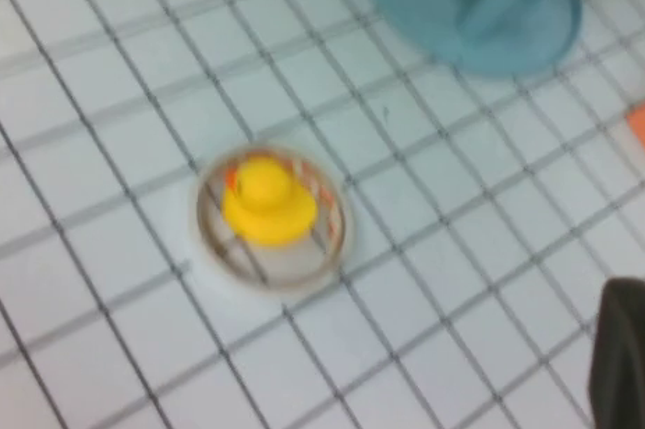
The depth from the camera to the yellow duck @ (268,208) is 0.435 m.
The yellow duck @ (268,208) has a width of 0.051 m.
